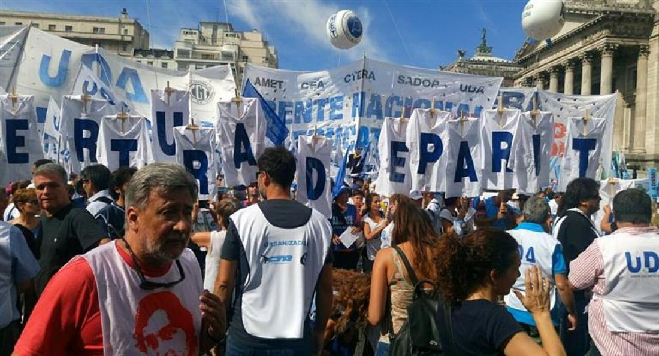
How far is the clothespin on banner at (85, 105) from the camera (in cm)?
853.9
